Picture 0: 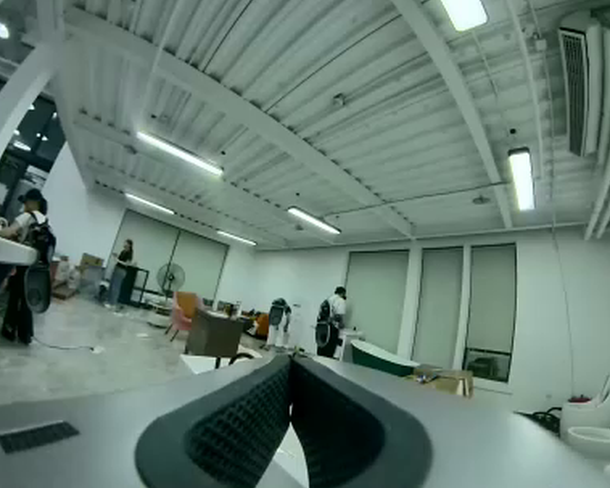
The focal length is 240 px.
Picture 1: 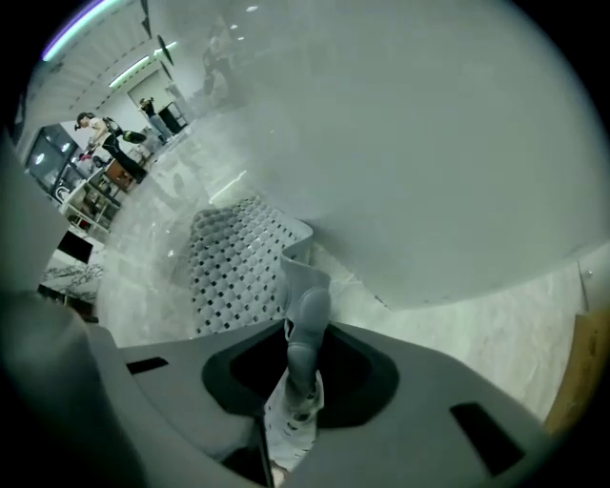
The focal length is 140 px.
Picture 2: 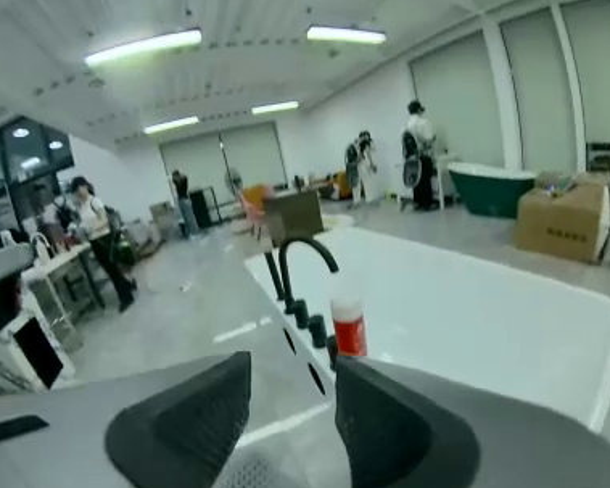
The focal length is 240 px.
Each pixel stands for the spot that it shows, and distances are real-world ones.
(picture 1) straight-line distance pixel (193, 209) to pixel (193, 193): 0.1 m
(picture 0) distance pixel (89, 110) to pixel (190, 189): 2.4 m
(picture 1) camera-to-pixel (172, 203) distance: 0.5 m
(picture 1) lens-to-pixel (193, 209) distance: 0.5 m
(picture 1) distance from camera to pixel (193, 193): 0.5 m
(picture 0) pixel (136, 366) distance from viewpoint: 2.3 m
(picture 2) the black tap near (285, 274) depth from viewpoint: 0.7 m
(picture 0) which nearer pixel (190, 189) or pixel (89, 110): pixel (89, 110)
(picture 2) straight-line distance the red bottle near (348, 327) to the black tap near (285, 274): 0.3 m
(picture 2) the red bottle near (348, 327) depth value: 0.4 m
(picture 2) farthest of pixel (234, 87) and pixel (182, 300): pixel (234, 87)
